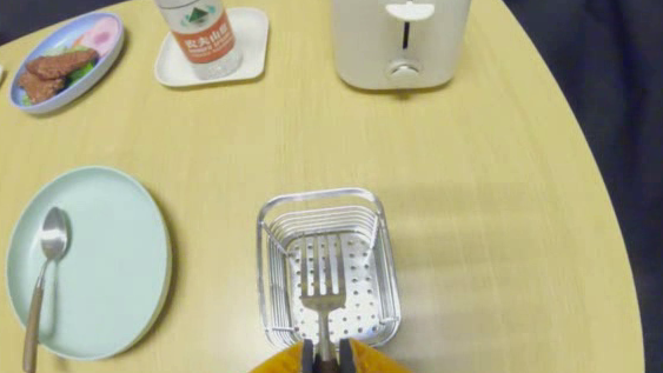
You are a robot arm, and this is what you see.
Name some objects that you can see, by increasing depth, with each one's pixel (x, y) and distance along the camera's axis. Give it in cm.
1. light green plate: [110, 286]; 28.8 cm
2. brown meat piece: [38, 90]; 39.0 cm
3. brown meat piece: [52, 67]; 40.0 cm

